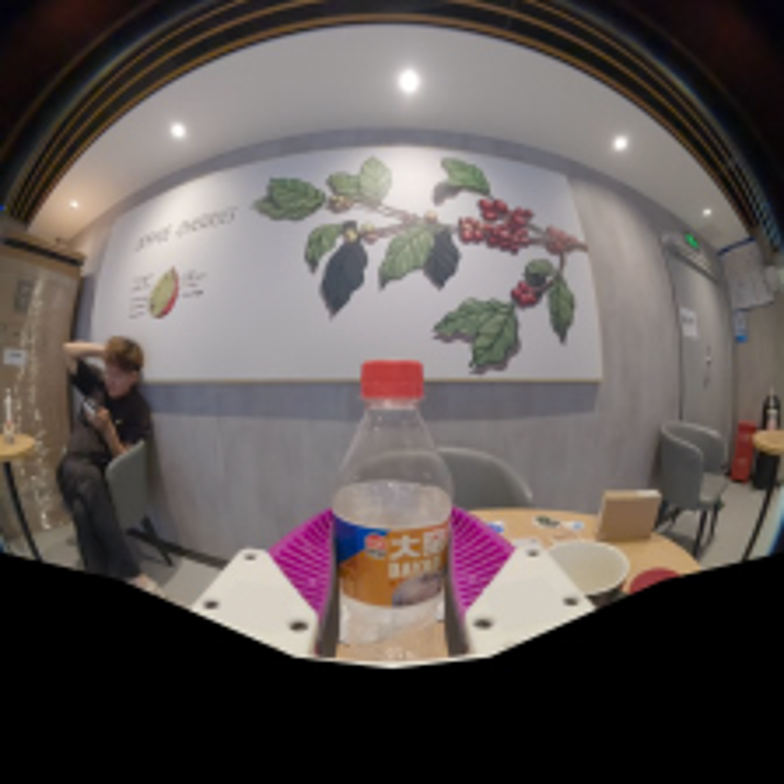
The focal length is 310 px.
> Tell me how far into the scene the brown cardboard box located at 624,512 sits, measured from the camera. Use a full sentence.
The brown cardboard box located at 624,512 is at a depth of 32.2cm.
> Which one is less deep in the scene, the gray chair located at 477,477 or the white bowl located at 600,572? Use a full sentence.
Weighing the gray chair located at 477,477 against the white bowl located at 600,572 for camera distance, the nearer is the white bowl.
